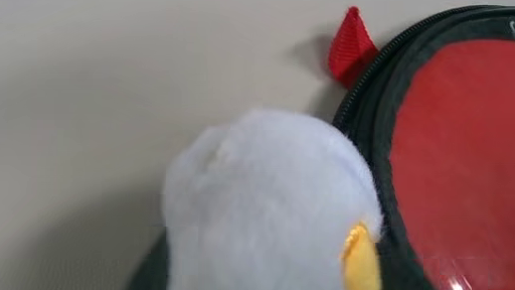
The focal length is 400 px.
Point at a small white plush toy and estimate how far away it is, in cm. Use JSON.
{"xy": [274, 219], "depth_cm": 6.2}
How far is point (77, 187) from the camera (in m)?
0.11
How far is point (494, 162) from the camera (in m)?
0.13
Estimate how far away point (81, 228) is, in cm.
10.7
